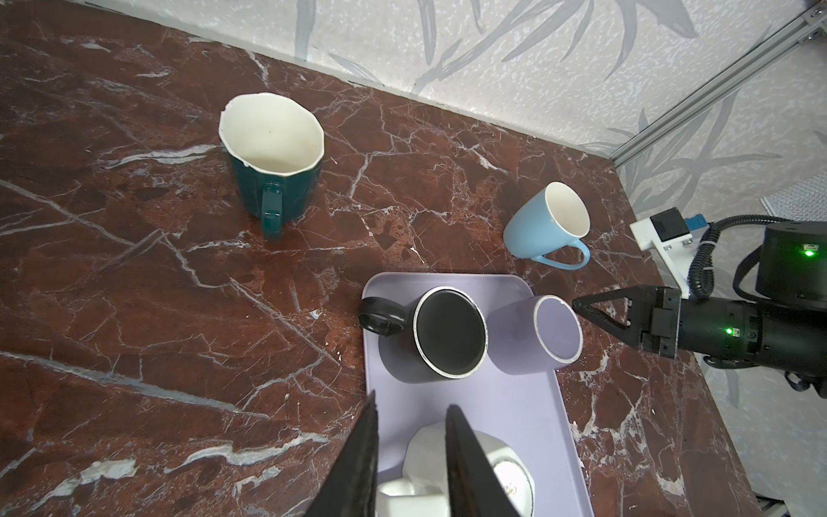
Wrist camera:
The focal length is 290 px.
Q: For someone opposite the camera, to bring the light blue mug closer to the teal handle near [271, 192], should I say move it to your right or left?
A: Right.
Q: Which way would a fan aimed from the light blue mug at the teal handle push the air, left or right as seen by the camera?
A: Left.
Q: If a grayscale depth render shows close things white and distant things black, which would be blacker, the teal handle or the light blue mug?
A: The light blue mug.
